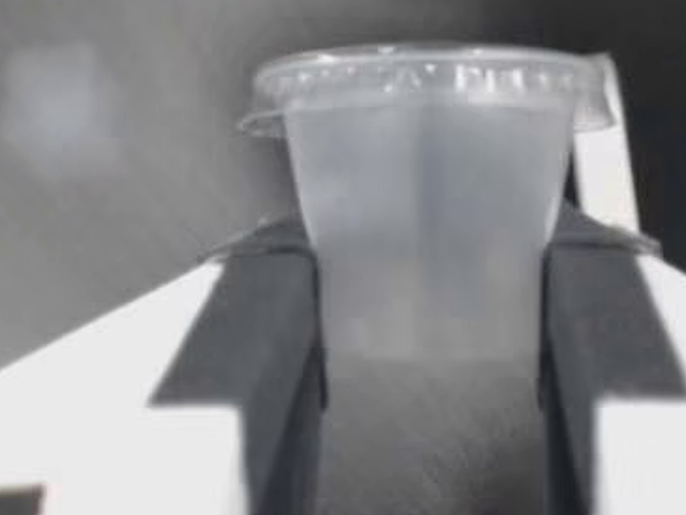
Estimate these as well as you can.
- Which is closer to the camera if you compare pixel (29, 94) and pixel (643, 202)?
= pixel (643, 202)
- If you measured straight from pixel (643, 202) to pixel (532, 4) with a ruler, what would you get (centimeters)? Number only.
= 4.4
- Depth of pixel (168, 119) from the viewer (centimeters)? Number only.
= 22.9
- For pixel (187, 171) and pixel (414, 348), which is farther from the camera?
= pixel (187, 171)
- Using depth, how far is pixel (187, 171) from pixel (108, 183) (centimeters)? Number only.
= 1.6
